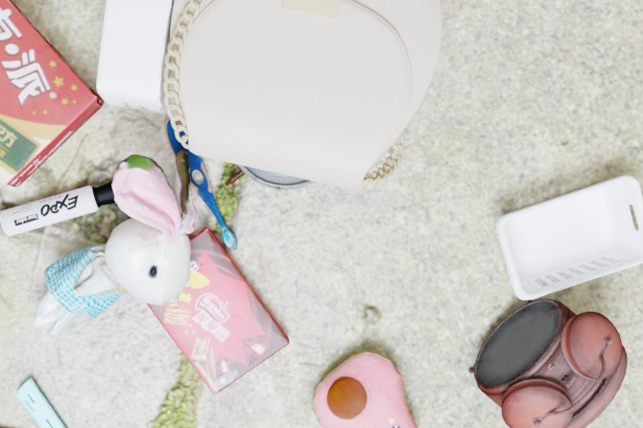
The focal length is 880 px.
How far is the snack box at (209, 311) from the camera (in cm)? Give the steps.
Opposite edges: (190, 237), (273, 354)
Real size: about 13.4 cm
Size in pixels = sqrt((273 - 190)^2 + (354 - 237)^2) = 143 px
Distance from the camera = focal length * real size / size in pixels = 880 * 13.4 / 143 = 82.5 cm
